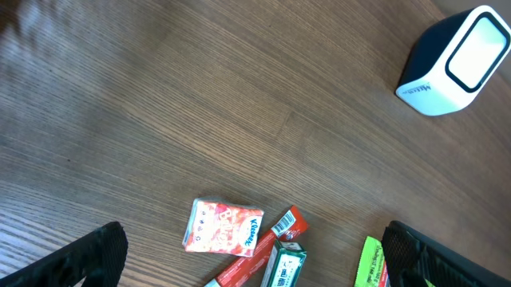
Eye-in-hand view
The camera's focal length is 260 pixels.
**Question:** In gripper coordinates, how is the small green box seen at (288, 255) offset from the fingertips? Reply in plain English.
**Answer:** Approximately 3.6 centimeters to the right, 16.0 centimeters down and 12.8 centimeters forward.

**Question:** lateral/vertical alignment correction for the white barcode scanner
Reply in plain English.
**Answer:** Go 25.6 centimeters to the right and 3.6 centimeters up.

